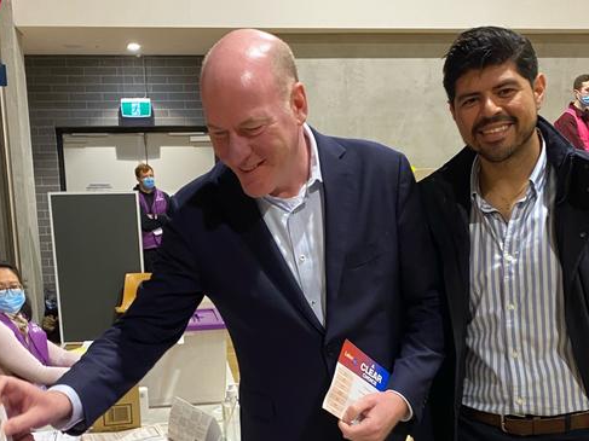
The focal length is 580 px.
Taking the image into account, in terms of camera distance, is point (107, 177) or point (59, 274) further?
point (107, 177)

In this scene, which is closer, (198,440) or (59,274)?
(198,440)

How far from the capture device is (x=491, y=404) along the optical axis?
133cm

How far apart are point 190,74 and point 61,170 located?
195 cm

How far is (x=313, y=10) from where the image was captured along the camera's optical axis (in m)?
5.96

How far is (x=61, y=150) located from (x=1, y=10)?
1.98 meters

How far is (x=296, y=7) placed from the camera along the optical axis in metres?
5.93

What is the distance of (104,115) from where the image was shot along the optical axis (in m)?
6.98

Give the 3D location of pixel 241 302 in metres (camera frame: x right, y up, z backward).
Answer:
(-0.10, -0.16, -1.14)

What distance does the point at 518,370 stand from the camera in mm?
1284

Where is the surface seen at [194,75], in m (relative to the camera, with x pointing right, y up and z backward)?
(-1.23, 1.78, -7.10)

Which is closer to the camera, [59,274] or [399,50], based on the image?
[59,274]

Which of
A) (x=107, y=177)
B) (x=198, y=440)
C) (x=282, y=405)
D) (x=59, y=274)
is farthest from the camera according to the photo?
(x=107, y=177)

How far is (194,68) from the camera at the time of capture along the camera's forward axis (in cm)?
709

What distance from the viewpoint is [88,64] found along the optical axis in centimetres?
687

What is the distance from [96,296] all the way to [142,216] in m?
1.13

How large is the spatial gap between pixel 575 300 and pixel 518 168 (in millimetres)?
310

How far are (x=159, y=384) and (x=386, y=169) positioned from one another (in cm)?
144

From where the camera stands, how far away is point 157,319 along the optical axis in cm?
120

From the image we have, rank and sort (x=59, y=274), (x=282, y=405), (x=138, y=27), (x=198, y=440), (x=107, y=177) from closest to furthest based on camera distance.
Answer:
(x=282, y=405) → (x=198, y=440) → (x=59, y=274) → (x=138, y=27) → (x=107, y=177)

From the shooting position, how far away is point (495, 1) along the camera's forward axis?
6.13m

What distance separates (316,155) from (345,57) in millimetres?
5405

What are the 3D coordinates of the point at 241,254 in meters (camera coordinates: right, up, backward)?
(-0.10, -0.07, -1.13)
